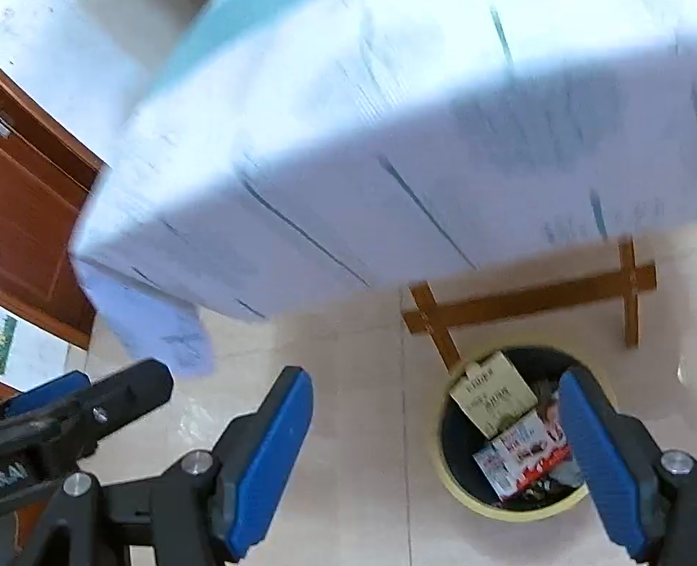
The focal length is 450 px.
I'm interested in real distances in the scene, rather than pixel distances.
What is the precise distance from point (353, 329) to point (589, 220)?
2.570 ft

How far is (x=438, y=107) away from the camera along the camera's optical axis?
19.7 cm

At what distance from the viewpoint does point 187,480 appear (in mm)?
83

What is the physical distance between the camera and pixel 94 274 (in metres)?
0.410

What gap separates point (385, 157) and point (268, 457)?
17.3cm

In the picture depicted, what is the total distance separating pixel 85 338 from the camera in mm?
1788

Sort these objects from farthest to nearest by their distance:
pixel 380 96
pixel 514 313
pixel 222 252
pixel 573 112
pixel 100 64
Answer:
pixel 100 64
pixel 514 313
pixel 222 252
pixel 380 96
pixel 573 112

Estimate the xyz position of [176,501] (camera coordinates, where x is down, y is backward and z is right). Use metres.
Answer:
(0.044, -0.078, -0.037)

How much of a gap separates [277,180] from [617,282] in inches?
21.42

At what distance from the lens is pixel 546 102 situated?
18.0cm

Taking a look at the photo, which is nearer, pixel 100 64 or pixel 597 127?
pixel 597 127

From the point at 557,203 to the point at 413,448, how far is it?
2.217ft

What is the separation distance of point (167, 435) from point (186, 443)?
104mm

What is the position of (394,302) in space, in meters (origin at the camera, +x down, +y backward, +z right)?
(0.044, -0.978, 0.101)

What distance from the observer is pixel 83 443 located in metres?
0.118

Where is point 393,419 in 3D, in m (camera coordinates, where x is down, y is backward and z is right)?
(0.274, -0.859, 0.082)

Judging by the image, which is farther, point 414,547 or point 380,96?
point 414,547

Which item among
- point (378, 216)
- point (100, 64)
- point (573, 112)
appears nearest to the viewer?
point (573, 112)

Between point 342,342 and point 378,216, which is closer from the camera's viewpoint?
point 378,216

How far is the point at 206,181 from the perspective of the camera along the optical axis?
0.276 metres

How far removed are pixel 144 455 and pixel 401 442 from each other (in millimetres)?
911

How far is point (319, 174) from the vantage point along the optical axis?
0.811 feet

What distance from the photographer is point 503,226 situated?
268mm
